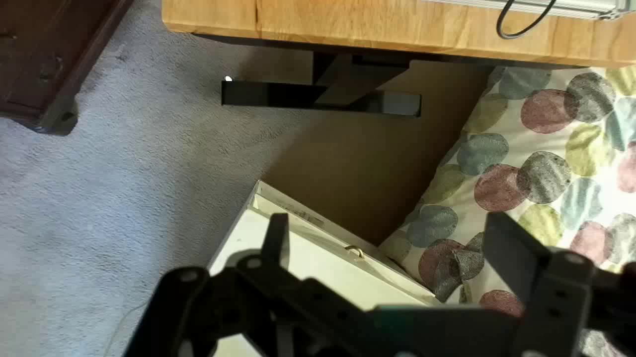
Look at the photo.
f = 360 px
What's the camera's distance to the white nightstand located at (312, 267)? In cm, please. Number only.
77.9
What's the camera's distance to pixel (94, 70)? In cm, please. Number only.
112.8
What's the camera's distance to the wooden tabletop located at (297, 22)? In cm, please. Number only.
48.8
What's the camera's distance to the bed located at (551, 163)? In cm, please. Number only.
90.2
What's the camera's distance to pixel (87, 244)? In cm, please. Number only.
116.4
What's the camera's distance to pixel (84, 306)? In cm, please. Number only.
117.6
